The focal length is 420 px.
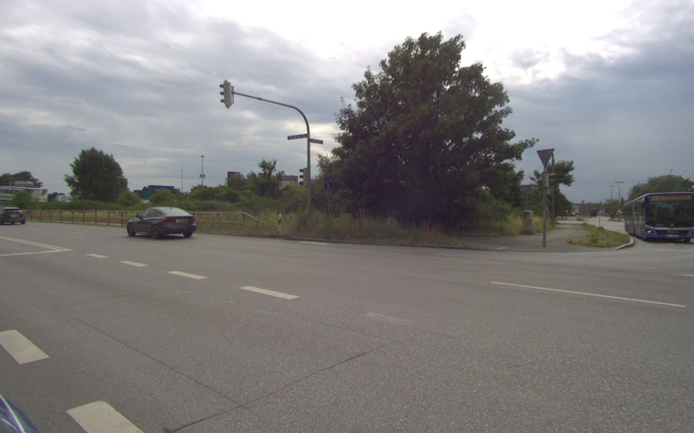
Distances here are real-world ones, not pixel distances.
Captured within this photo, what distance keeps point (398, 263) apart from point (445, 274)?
7.23 ft

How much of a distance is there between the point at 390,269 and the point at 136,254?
8849mm

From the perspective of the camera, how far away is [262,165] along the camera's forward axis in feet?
192

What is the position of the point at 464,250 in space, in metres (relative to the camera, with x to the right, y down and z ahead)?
(4.26, 1.20, 15.26)

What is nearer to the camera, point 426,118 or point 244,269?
point 244,269

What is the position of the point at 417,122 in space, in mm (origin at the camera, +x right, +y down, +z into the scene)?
(3126, -4063, 18460)

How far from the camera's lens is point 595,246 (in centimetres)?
1879

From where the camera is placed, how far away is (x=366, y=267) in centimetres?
1037

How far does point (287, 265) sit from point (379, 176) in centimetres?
1224

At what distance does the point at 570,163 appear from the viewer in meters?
52.3

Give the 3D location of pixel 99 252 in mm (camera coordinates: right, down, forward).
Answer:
(-8559, 1200, 14513)

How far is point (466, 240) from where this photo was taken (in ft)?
64.3

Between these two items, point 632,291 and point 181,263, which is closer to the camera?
point 632,291

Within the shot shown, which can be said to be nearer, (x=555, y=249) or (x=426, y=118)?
(x=555, y=249)

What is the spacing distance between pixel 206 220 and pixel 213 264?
8932 millimetres

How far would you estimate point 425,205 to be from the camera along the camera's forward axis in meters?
21.4

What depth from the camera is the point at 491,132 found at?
62.8 ft

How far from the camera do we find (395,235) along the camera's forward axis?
17.0 metres

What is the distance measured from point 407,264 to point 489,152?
36.7ft

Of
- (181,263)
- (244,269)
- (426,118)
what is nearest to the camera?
(244,269)

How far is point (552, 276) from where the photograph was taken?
8.81 m

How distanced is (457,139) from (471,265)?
11.6 m

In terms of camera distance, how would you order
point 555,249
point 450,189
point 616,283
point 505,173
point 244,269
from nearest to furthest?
point 616,283 < point 244,269 < point 555,249 < point 505,173 < point 450,189
